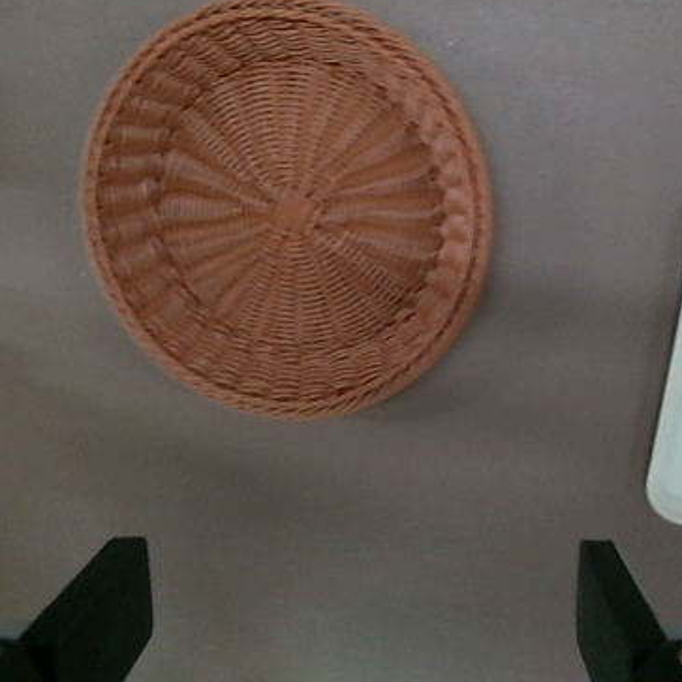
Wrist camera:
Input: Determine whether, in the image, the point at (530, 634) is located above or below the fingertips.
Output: The point at (530, 634) appears below the fingertips in the image.
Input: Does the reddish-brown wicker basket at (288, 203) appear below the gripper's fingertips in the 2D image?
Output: No.
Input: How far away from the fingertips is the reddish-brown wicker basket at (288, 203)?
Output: Around 41.1cm, I'd say.
